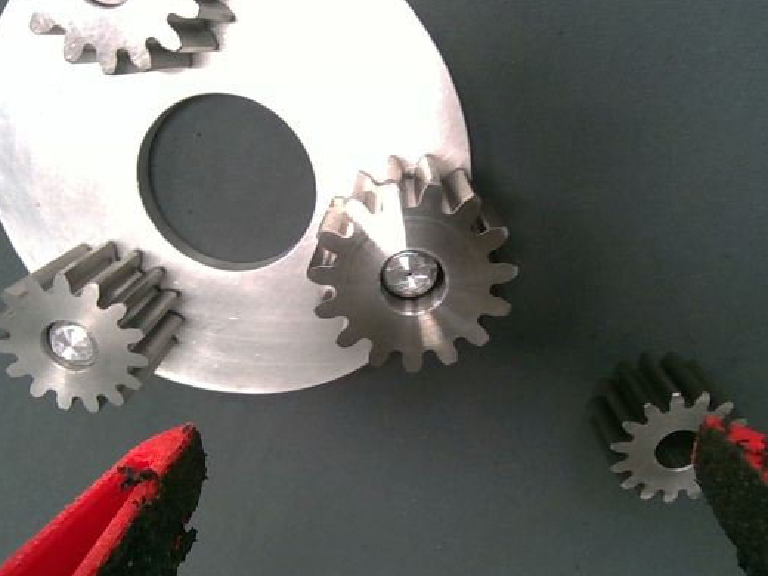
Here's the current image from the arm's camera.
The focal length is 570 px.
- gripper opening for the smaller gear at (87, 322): 4 cm
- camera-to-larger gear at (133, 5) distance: 12 cm
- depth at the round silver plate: 14 cm
